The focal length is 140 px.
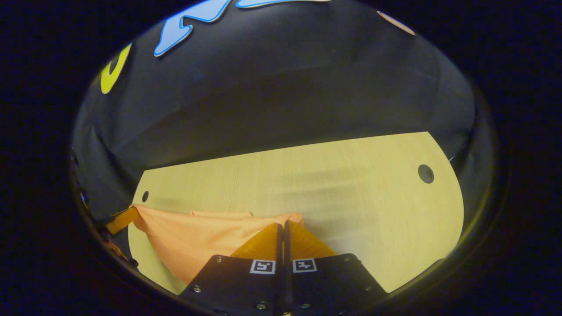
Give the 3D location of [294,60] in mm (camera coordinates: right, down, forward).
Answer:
(22, -196, 181)

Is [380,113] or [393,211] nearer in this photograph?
[393,211]

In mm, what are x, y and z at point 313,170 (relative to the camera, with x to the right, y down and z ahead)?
(68, 23, 293)

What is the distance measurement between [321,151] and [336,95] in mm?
150

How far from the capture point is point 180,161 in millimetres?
417

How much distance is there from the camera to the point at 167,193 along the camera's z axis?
1.105 feet

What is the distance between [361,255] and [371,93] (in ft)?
1.136

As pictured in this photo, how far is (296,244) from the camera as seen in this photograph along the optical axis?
92mm

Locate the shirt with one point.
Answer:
(193, 237)

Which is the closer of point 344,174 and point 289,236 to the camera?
point 289,236

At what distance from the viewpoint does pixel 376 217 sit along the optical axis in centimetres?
19.1

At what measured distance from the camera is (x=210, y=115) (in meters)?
0.272

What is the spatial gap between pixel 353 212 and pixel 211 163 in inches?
15.18

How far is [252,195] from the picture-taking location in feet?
0.929

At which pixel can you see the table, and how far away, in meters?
[351, 197], 0.232 meters

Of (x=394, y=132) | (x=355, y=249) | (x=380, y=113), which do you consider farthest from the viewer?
(x=394, y=132)

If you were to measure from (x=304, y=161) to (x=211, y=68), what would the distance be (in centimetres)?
29.9

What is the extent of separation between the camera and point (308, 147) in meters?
0.341

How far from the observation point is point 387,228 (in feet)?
0.554
